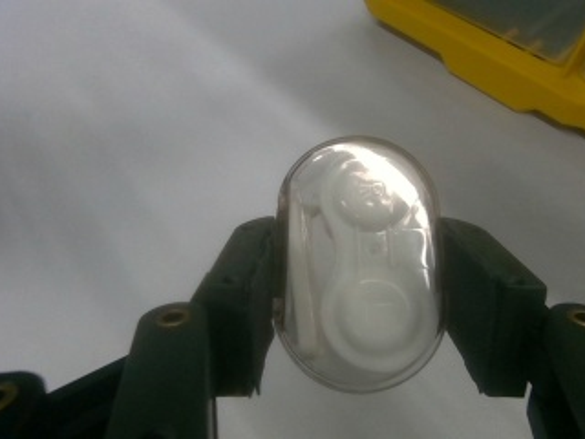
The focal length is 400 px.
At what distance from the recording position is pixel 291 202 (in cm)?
8.7

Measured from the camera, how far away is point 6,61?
0.282 m

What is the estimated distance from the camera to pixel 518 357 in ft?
0.224

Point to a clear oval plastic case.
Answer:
(359,266)

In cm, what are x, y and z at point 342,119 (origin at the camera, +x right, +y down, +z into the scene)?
(2.9, -5.6, 22.2)

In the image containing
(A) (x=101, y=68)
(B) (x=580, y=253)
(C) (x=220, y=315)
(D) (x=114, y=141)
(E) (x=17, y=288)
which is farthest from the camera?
(A) (x=101, y=68)

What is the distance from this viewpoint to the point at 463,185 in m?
0.191

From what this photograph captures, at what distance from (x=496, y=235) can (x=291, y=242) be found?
0.425 feet

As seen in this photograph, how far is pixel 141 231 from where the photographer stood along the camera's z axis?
0.199 m

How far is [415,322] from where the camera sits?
0.076 meters

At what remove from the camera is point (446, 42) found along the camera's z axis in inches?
8.62

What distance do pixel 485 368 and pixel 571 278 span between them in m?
0.122

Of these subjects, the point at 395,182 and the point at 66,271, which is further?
the point at 66,271

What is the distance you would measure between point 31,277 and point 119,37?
179 millimetres

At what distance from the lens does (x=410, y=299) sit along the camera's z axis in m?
0.077

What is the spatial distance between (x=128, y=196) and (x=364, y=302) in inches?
6.61

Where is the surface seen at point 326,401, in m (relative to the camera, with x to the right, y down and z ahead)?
(0.013, 0.069, 0.149)

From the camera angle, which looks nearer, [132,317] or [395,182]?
[395,182]
